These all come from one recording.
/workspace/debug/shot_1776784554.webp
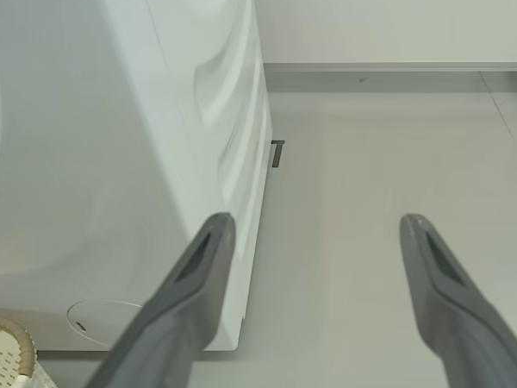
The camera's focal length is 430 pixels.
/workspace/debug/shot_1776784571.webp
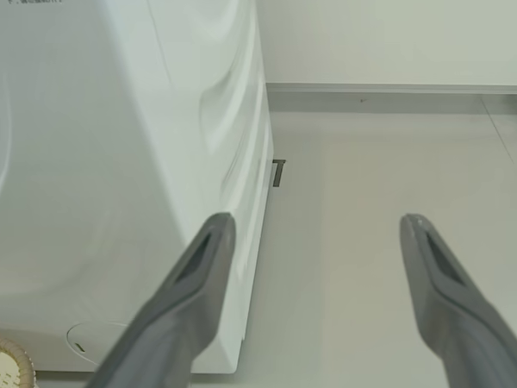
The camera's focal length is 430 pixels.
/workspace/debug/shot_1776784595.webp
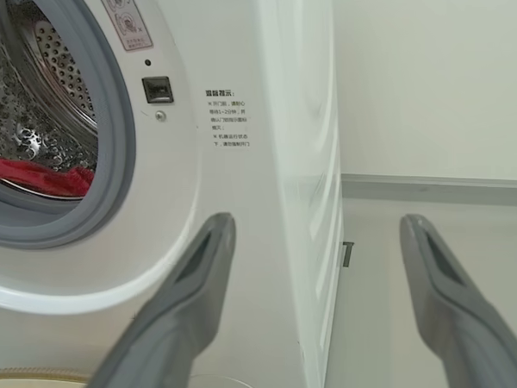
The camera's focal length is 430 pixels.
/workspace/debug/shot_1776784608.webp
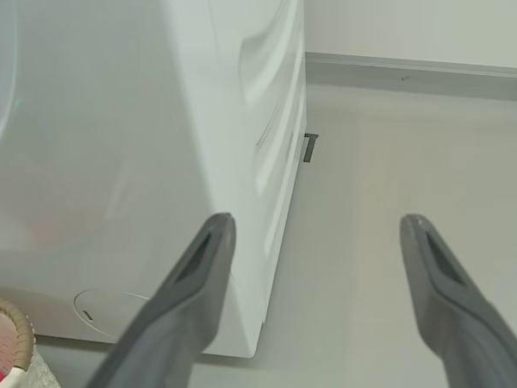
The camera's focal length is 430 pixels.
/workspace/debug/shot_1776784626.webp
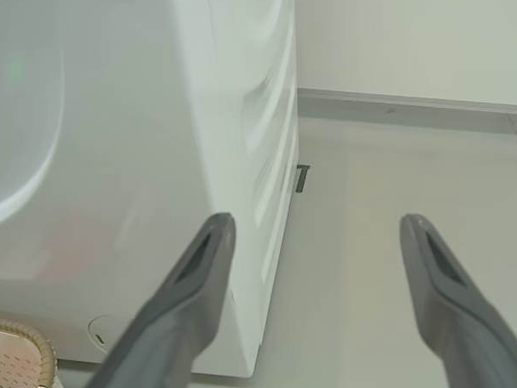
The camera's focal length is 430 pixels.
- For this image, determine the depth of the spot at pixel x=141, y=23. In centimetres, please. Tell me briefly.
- Around 21 cm.
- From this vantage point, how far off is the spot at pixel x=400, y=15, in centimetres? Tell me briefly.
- Depth: 69 cm.
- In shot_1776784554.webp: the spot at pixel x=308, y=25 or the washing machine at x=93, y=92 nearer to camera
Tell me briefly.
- Should be the washing machine at x=93, y=92.
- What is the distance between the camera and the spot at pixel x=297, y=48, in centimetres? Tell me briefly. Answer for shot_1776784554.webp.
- The spot at pixel x=297, y=48 sits about 80 cm away.
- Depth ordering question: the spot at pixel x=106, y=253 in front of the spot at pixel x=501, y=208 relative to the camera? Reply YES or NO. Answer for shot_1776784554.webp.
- YES
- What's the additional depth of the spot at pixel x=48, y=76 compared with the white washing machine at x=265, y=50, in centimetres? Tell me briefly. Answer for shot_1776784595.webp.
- 45 cm, approximately.
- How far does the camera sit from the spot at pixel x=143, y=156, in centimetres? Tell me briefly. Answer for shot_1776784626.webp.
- Roughly 27 cm from the viewpoint.
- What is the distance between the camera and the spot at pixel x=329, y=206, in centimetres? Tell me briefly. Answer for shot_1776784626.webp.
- Its depth is about 69 cm.
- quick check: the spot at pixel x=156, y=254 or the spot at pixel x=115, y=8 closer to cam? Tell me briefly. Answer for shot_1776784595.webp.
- The spot at pixel x=115, y=8 is closer to the camera.
